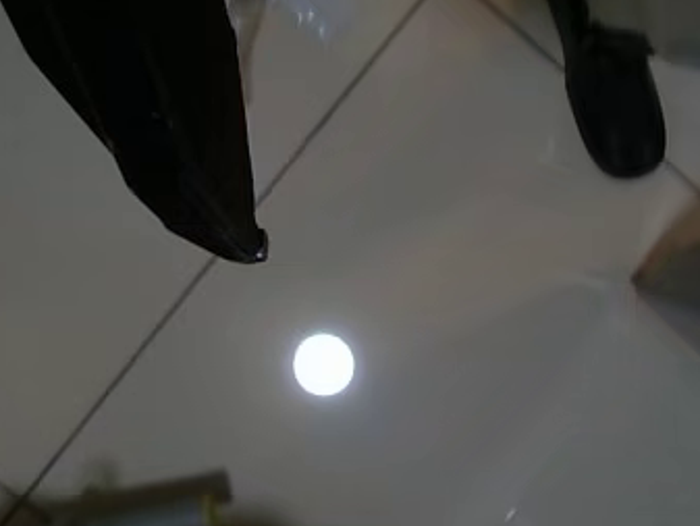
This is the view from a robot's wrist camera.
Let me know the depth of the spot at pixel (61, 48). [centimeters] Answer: 7.6 cm
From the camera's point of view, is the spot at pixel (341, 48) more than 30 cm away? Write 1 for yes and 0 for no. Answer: 1
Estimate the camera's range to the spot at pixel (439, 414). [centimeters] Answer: 70.1 cm
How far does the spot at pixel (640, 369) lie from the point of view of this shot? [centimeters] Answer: 68.4 cm
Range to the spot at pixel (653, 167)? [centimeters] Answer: 63.8 cm
